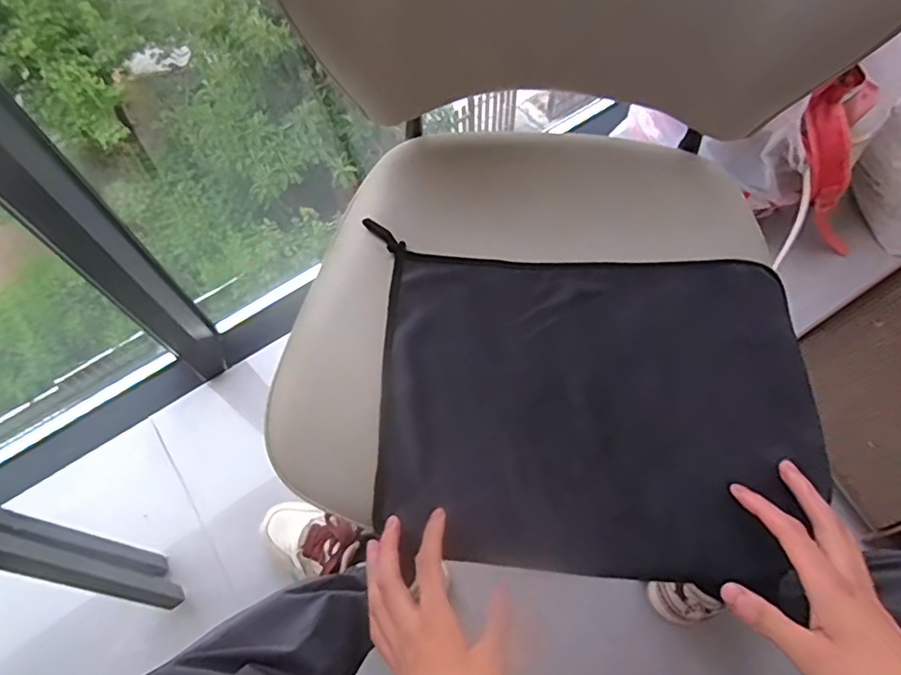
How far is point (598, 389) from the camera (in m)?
0.479
